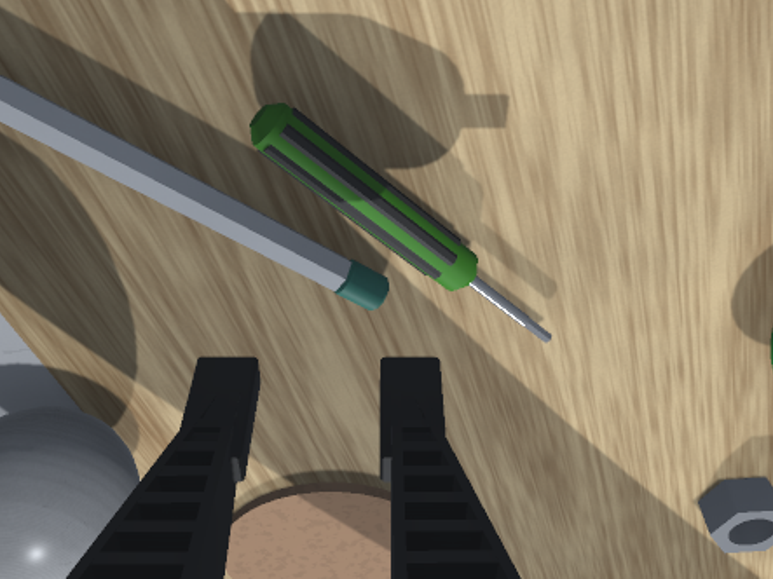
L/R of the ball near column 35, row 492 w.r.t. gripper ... Left
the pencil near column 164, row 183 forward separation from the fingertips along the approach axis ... 6.2 centimeters
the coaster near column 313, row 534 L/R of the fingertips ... Left
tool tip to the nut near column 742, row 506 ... 20.0 centimeters
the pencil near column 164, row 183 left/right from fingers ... Left: 4.1 centimeters
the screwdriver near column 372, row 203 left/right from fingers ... Right: 0.8 centimeters
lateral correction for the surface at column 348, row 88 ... Right: 0.3 centimeters
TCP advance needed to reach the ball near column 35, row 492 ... 3.0 centimeters
